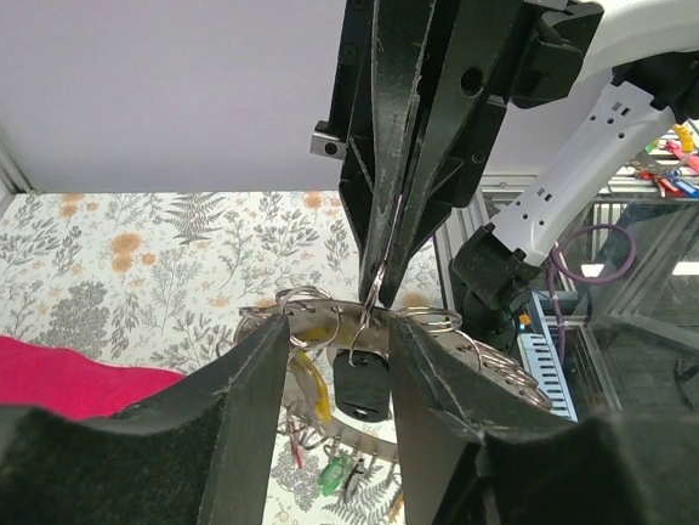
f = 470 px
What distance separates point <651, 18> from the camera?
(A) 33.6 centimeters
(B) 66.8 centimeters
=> (A) 33.6 centimeters
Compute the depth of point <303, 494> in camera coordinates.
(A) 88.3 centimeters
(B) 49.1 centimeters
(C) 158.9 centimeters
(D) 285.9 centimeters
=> (B) 49.1 centimeters
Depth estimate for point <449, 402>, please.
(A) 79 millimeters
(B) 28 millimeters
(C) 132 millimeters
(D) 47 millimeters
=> (A) 79 millimeters
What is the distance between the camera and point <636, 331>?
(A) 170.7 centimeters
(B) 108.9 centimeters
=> (B) 108.9 centimeters
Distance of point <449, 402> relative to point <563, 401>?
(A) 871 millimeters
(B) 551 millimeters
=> (B) 551 millimeters
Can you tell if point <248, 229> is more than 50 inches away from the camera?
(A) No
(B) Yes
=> (A) No
